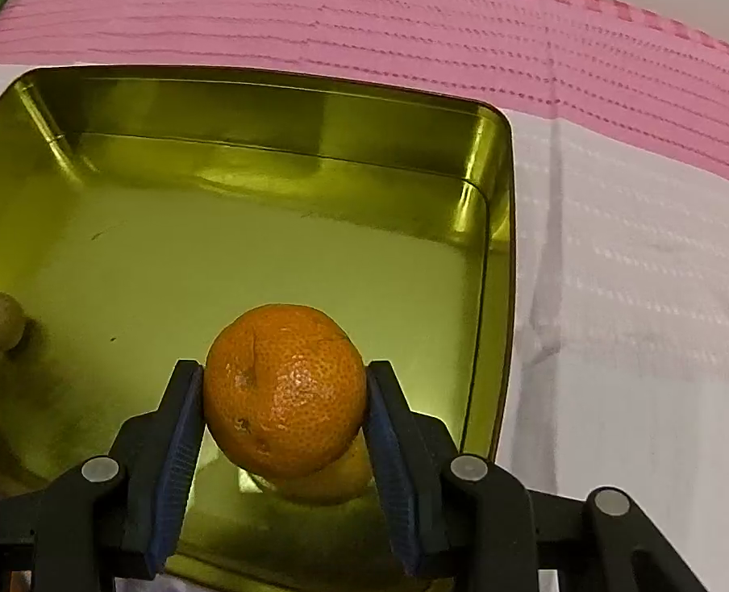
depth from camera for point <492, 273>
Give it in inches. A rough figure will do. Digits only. 7
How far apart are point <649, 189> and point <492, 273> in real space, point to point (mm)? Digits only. 119
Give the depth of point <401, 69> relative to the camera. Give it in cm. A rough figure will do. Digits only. 26
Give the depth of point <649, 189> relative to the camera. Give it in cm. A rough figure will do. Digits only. 22
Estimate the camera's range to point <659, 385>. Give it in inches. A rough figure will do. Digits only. 7
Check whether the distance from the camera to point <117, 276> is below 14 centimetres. no
